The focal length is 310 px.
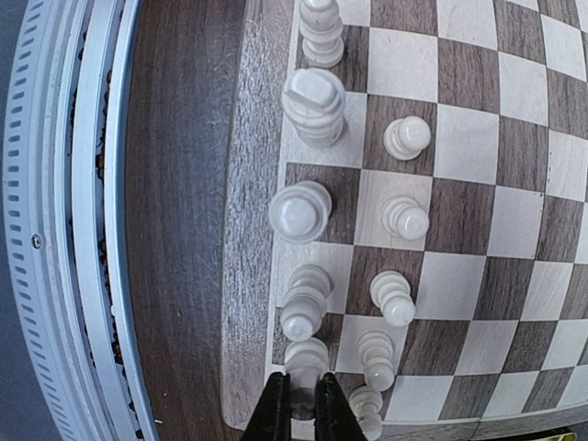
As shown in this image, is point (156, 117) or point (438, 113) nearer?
point (438, 113)

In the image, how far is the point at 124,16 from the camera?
0.144m

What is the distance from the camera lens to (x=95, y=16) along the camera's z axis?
0.476 feet

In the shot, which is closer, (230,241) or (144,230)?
(230,241)

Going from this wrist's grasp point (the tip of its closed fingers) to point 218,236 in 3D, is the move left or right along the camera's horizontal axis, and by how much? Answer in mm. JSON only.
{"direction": "left", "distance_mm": 43}

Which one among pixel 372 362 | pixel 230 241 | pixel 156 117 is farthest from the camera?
pixel 156 117

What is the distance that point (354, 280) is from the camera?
0.412 ft

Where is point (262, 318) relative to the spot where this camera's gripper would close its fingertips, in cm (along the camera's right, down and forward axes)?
(-1.8, -1.0, 4.0)

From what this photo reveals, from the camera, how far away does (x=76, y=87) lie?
0.507ft

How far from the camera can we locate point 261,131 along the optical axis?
0.122m

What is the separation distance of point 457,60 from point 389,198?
2.67 inches

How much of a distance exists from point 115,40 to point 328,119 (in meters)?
0.165

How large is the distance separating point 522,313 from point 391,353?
0.068m

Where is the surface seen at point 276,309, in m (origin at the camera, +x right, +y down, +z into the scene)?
(-0.010, 0.039, 0.131)

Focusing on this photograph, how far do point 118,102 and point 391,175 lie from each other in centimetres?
15.2

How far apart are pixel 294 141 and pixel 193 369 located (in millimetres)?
146

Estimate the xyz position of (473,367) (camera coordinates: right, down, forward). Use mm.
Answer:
(86, 73, 124)

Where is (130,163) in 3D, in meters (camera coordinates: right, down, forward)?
(-0.094, -0.031, 0.156)

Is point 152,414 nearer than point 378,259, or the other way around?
point 378,259

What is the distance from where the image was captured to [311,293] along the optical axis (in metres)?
0.102

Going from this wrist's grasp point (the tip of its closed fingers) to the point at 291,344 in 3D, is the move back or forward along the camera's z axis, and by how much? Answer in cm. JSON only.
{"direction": "forward", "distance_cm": 2.3}

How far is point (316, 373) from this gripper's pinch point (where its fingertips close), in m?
0.006

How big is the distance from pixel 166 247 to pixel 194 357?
0.069m

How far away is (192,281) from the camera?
0.525ft

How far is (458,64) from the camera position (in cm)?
10.9

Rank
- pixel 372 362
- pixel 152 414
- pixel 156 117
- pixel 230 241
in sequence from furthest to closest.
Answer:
pixel 152 414 > pixel 156 117 > pixel 230 241 > pixel 372 362

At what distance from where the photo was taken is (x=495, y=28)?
0.340ft
